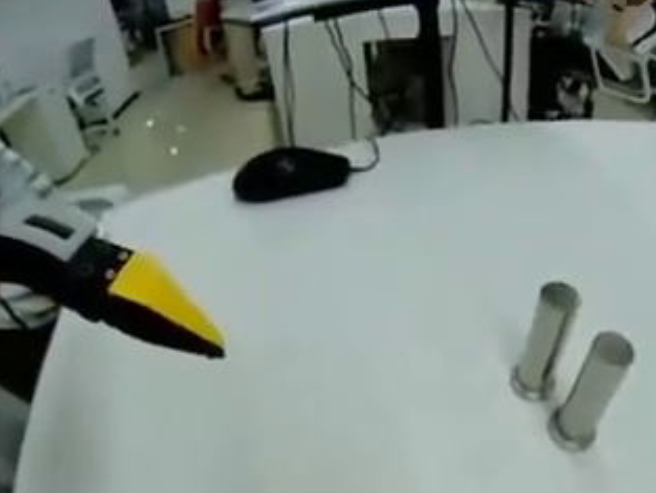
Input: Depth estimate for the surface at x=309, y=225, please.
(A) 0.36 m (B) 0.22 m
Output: (A) 0.36 m
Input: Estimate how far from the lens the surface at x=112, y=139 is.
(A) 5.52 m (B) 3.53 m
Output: (B) 3.53 m
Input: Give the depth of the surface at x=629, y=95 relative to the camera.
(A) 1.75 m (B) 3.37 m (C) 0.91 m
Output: (A) 1.75 m
